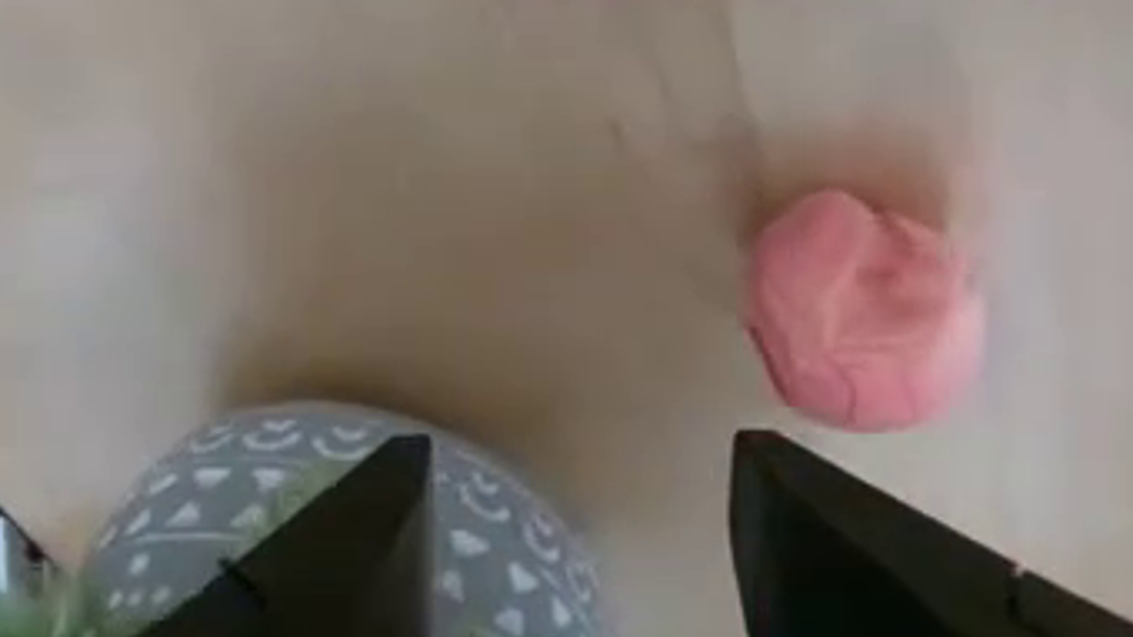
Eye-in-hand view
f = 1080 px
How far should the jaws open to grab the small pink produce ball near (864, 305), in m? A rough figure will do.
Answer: Approx. 0.03 m.
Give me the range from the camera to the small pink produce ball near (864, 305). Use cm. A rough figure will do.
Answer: Approx. 14 cm.
